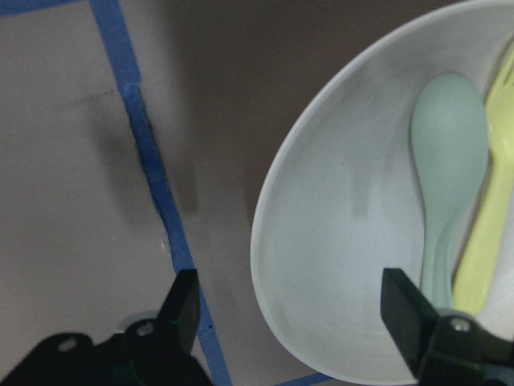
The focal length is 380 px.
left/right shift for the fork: 10.4 cm right
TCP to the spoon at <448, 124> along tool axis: 2.6 cm
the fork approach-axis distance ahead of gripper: 4.7 cm
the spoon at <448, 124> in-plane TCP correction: 7.1 cm right and 6.5 cm up
